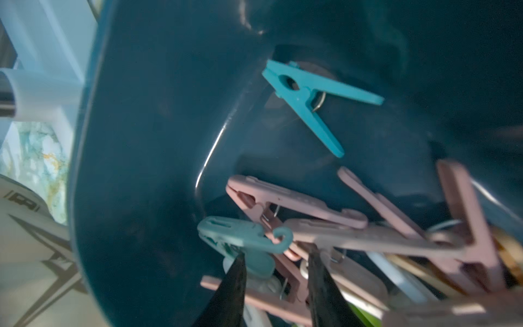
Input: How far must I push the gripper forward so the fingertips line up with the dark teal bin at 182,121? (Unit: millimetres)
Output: 27 millimetres
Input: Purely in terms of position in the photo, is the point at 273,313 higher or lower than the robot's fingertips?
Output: lower
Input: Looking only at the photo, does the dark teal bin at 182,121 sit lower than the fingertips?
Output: no
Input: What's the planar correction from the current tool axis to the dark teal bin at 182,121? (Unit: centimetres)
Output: left by 4.6 centimetres / up by 6.3 centimetres
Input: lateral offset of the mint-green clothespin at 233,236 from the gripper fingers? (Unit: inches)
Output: left by 0.8 inches
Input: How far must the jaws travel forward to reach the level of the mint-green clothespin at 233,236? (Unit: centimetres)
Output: 0.8 centimetres
